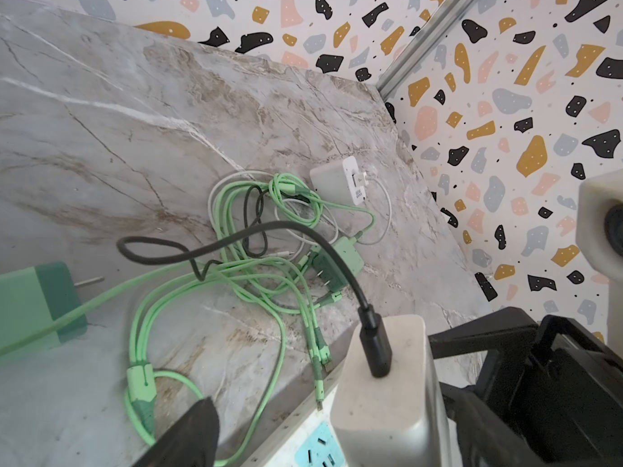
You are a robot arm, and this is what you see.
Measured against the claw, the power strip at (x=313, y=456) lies left.
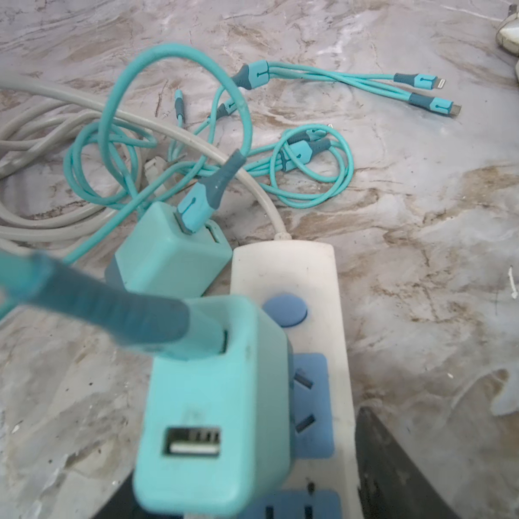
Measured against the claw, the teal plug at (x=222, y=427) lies left.
